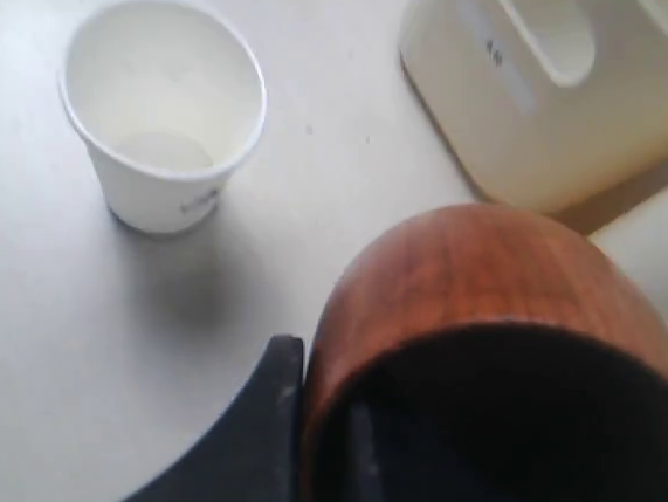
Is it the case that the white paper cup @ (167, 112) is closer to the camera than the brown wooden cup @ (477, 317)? nope
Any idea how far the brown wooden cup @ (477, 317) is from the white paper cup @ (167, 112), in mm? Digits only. 233
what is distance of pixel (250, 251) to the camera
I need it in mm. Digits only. 288
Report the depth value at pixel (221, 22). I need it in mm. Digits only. 222
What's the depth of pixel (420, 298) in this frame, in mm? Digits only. 89
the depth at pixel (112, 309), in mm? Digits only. 260
